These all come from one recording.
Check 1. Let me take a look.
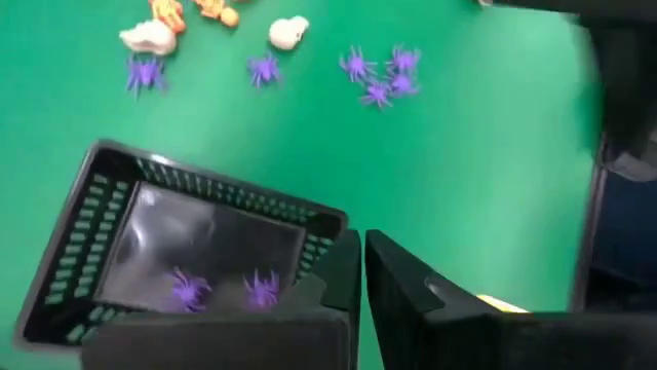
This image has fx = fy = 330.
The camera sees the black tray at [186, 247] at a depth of 234 mm.
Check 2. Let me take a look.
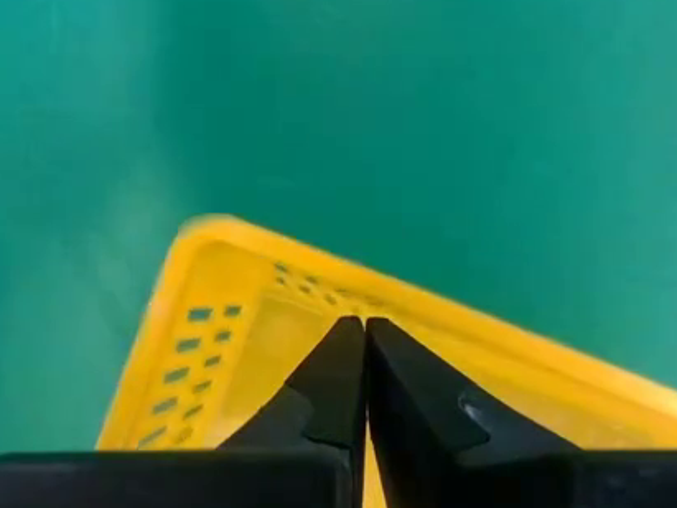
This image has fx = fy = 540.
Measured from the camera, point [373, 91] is 171 mm away.
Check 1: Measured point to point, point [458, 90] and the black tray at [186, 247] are 275 mm apart.
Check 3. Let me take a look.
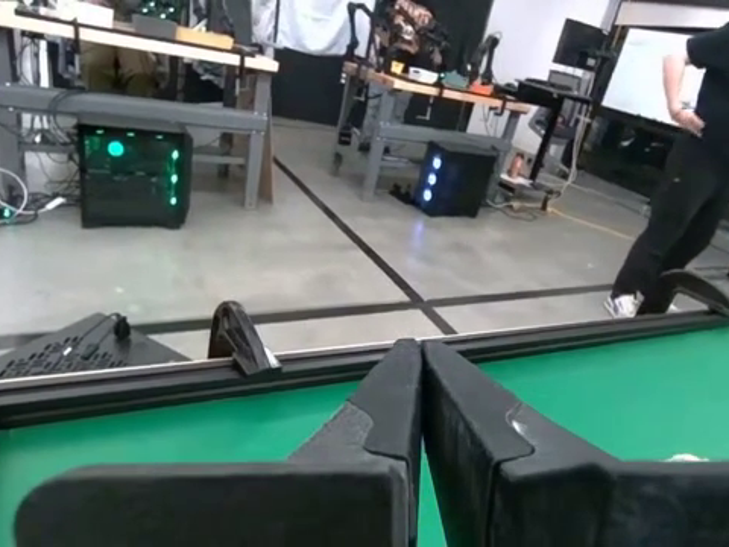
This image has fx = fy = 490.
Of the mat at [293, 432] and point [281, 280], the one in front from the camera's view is the mat at [293, 432].
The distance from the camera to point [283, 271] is 2115 mm.
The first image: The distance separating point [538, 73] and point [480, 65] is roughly 72 mm.
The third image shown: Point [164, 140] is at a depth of 2129 mm.
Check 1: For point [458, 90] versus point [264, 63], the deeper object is point [458, 90].
